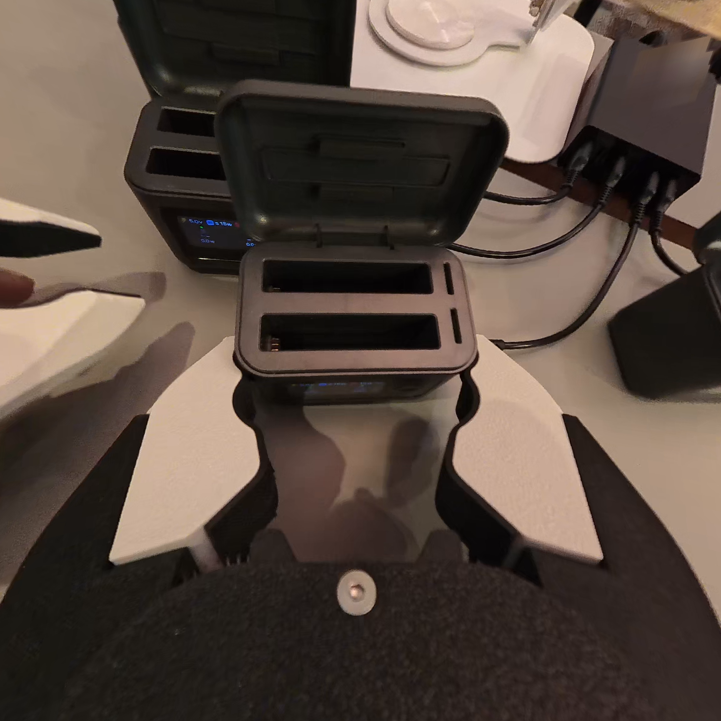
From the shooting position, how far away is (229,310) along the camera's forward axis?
15.4 cm

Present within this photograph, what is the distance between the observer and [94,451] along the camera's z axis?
5.07 inches

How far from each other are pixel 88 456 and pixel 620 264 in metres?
0.27

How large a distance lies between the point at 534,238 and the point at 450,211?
102 millimetres

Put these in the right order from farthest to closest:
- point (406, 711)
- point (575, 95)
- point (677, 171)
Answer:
point (575, 95) > point (677, 171) > point (406, 711)

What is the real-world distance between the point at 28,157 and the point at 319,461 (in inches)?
8.20

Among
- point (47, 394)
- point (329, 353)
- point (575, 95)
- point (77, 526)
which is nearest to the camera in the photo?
point (77, 526)

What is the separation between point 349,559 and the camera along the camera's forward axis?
129 mm

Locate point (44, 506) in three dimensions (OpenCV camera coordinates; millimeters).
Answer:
(-115, 53, 121)

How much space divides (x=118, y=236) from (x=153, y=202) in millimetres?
62

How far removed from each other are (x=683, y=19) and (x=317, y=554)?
22.7 cm

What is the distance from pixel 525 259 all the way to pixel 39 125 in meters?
0.27

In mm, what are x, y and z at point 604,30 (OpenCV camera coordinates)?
(1063, -1439, 1464)

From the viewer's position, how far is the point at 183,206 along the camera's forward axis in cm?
11.7

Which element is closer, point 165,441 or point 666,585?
point 666,585

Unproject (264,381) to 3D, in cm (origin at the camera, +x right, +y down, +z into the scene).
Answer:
(-3.0, 0.7, 10.3)

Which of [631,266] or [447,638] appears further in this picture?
[631,266]

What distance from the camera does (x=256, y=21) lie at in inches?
4.50

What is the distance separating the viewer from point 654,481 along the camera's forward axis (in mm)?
154

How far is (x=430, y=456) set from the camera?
0.14m

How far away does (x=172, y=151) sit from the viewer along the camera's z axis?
11.7 cm

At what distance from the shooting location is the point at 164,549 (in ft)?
0.19

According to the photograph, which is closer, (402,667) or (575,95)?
(402,667)
